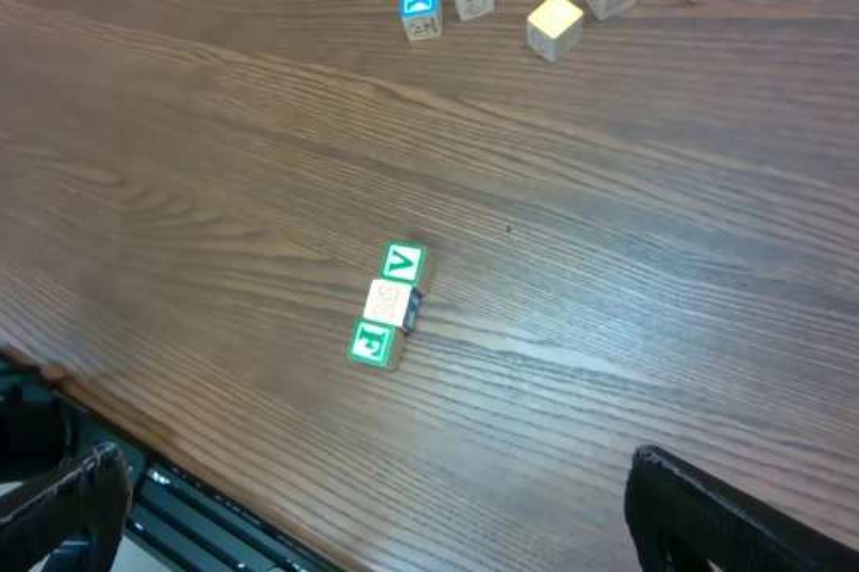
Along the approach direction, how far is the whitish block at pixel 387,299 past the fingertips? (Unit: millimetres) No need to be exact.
~260 mm.
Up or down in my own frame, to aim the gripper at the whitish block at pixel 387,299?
Down.
